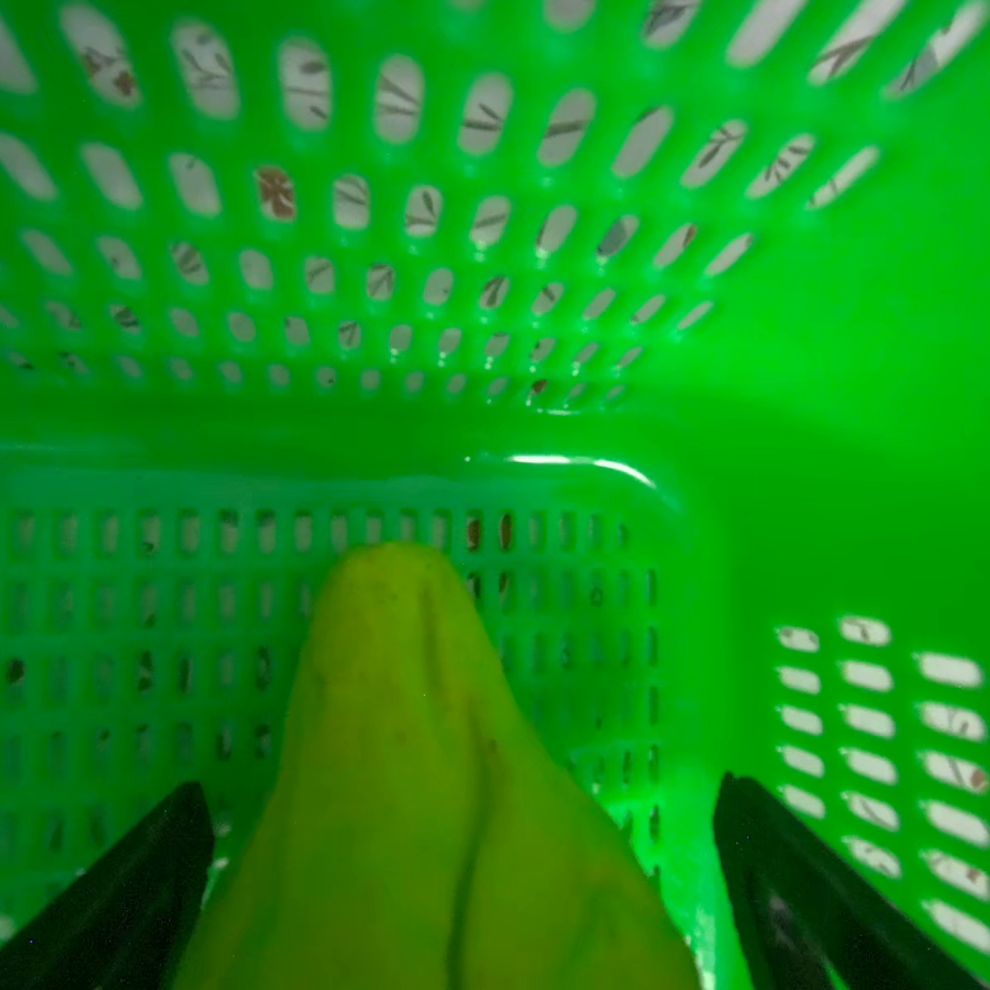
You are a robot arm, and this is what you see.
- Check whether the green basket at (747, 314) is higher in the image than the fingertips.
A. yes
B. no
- A. yes
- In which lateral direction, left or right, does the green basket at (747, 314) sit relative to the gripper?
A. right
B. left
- A. right
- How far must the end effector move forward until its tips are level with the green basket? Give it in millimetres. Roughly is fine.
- 17 mm
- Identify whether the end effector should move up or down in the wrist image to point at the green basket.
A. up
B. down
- A. up
